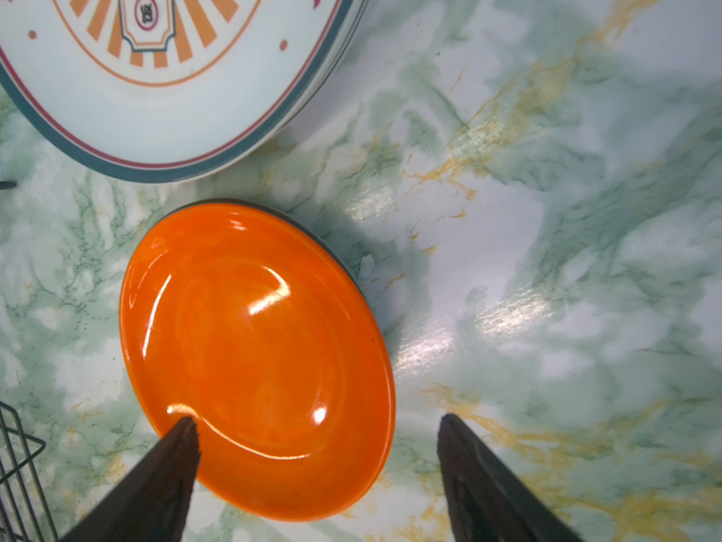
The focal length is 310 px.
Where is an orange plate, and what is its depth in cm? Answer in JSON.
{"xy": [255, 351], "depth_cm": 16.2}
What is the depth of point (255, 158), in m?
0.154
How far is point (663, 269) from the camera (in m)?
0.116
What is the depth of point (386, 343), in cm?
15.5
